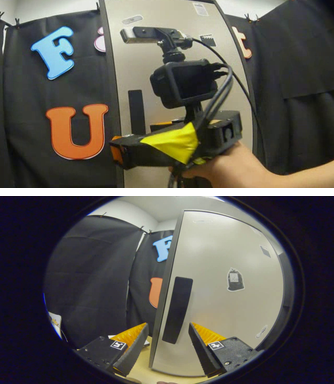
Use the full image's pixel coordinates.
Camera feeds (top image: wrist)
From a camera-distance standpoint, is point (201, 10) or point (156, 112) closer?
point (156, 112)

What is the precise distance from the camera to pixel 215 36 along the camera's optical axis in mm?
487

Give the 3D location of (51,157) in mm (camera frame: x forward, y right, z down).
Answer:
(684, -527, 339)

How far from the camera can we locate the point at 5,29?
74.6 centimetres

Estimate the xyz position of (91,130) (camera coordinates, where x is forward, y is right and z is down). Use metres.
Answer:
(0.773, -0.343, 0.186)

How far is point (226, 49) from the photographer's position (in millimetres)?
486

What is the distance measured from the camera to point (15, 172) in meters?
0.59

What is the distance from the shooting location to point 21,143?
2.123 feet

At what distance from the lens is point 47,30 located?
2.782 ft

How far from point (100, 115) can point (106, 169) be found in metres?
0.29

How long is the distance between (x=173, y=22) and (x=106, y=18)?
17.3 centimetres

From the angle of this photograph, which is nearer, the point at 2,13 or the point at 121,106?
the point at 121,106

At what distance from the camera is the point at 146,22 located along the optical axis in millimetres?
446

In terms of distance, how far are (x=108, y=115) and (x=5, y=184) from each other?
2.187 feet

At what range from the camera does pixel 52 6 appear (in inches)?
44.61

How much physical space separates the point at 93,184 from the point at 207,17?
0.90 m

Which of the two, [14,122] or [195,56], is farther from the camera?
[14,122]
